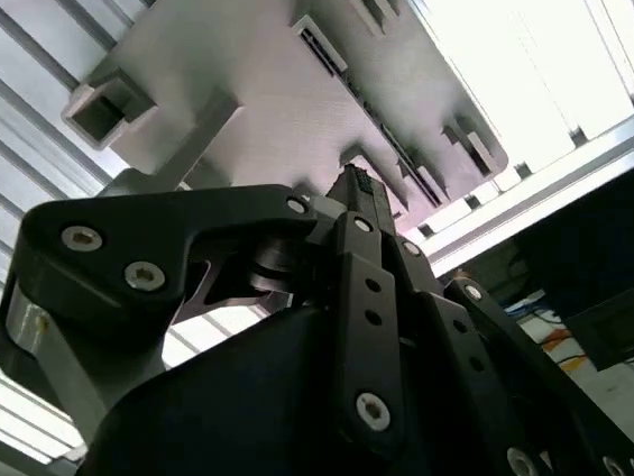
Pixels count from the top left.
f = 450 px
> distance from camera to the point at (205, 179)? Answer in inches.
11.5
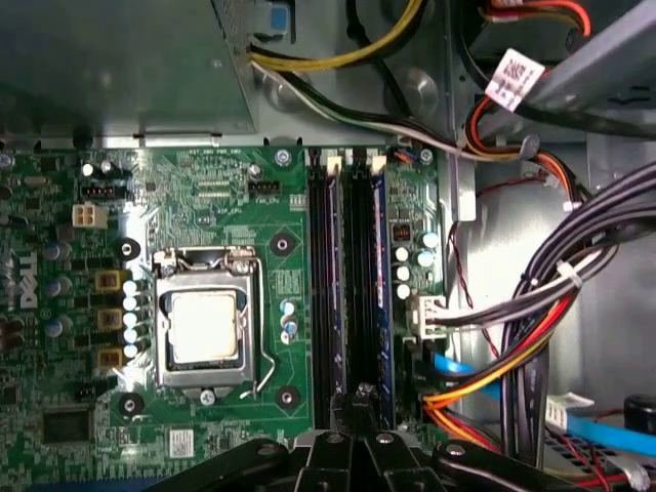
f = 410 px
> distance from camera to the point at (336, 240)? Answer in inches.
7.8
